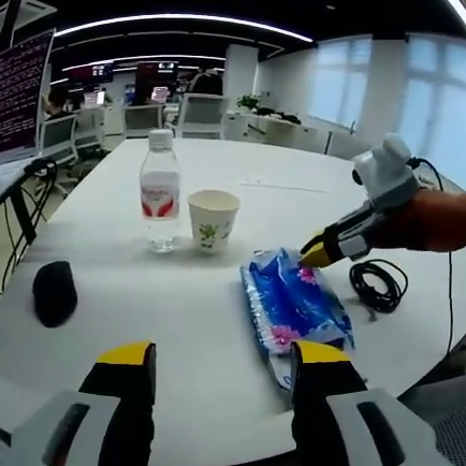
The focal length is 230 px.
**If the blue plastic packet @ column 292, row 305 got shoved away from the paper cup, would it move to the right from the camera's view?**
yes

**Which should a helper touch first if told to work through the objects from left to right in this photo, the blue plastic packet @ column 292, row 305 or the black mouse?**
the black mouse

**If I poke the black mouse on its right side, will it slide toward the centre of the photo?**
no

